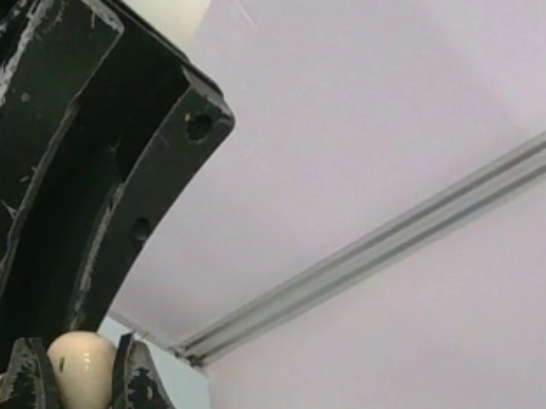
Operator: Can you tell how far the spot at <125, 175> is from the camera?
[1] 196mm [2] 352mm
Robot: [1] 196mm
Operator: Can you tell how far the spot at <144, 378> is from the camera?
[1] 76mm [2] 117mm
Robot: [2] 117mm
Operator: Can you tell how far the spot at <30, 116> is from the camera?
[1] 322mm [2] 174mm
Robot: [2] 174mm
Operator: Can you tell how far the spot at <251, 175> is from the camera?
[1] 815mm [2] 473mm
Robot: [1] 815mm
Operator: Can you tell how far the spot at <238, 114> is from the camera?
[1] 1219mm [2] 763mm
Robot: [2] 763mm
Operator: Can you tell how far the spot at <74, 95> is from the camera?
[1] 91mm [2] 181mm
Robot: [2] 181mm
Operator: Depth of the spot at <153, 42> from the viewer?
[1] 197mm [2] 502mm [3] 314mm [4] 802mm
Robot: [1] 197mm
